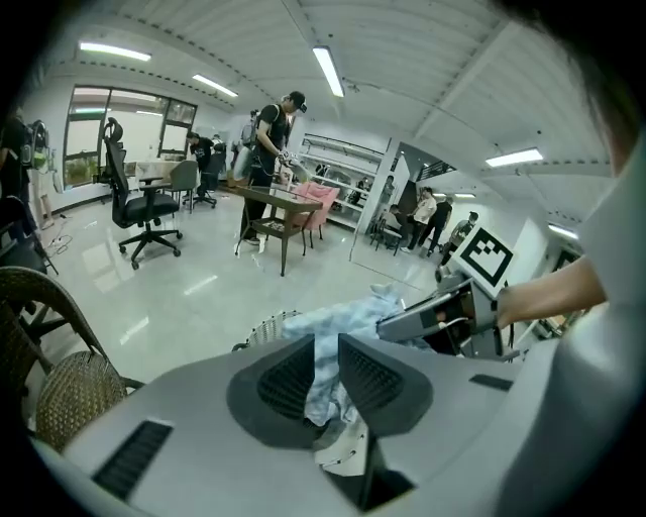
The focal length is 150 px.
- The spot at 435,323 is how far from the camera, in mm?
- About 134 mm.
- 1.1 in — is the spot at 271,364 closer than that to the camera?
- no
